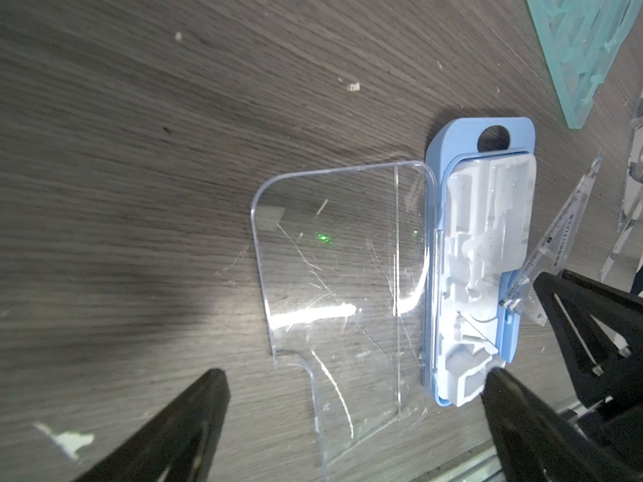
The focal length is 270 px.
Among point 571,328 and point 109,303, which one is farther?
point 571,328

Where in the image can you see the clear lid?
(334,267)

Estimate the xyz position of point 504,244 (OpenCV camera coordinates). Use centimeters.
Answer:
(13.2, 0.2, 18.2)

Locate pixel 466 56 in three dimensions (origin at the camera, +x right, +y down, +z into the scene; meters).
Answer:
(0.090, -0.107, 0.156)

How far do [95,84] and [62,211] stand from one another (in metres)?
0.04

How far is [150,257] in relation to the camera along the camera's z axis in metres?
0.11

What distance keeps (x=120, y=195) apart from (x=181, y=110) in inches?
1.36

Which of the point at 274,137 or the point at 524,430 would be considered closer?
the point at 524,430

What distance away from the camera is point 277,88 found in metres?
0.11

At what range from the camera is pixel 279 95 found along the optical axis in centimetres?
11.4

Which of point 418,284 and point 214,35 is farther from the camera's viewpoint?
point 418,284

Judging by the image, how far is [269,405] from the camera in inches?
5.75

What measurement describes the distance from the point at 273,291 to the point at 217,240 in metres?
0.03

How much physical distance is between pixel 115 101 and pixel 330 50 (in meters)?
0.08

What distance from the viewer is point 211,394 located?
0.316 ft

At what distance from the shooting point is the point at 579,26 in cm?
20.4

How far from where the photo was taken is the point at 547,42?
18.9 centimetres

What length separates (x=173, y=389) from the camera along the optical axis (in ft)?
0.40
